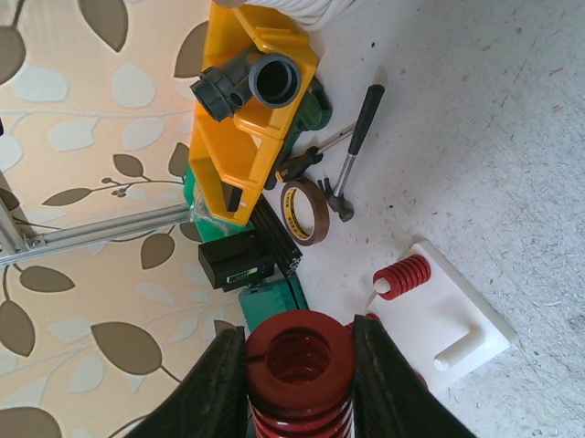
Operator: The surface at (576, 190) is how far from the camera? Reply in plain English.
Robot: In this image, the depth of the surface at (576, 190) is roughly 24.0 centimeters.
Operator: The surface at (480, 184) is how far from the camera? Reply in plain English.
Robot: In this image, the depth of the surface at (480, 184) is roughly 29.7 centimeters.
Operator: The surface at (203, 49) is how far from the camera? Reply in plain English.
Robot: In this image, the depth of the surface at (203, 49) is roughly 52.1 centimeters.
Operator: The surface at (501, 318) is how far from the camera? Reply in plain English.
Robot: In this image, the depth of the surface at (501, 318) is roughly 30.6 centimeters.
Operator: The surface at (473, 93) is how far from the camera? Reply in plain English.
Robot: In this image, the depth of the surface at (473, 93) is roughly 28.4 centimeters.
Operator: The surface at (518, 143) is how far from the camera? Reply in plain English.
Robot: In this image, the depth of the surface at (518, 143) is roughly 26.4 centimeters.
